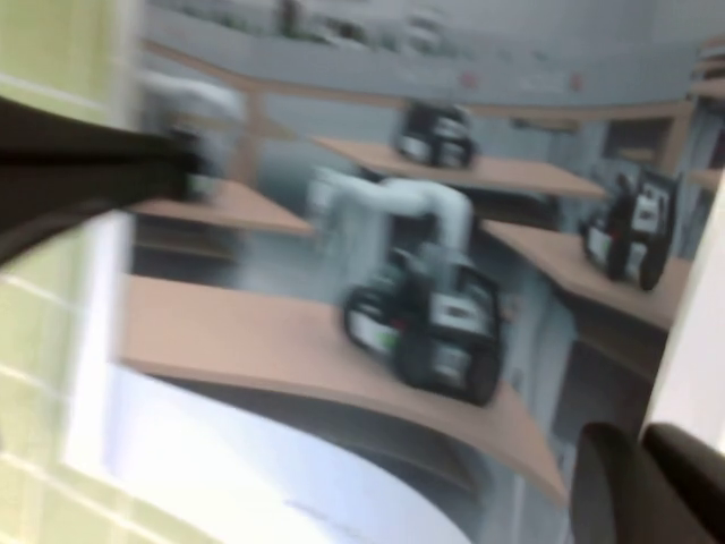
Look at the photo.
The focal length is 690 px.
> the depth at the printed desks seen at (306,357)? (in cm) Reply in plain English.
Approximately 22.6 cm.
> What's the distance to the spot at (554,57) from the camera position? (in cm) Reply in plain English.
The depth is 18.6 cm.
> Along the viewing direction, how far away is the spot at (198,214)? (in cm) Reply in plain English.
Somewhere near 23.4 cm.
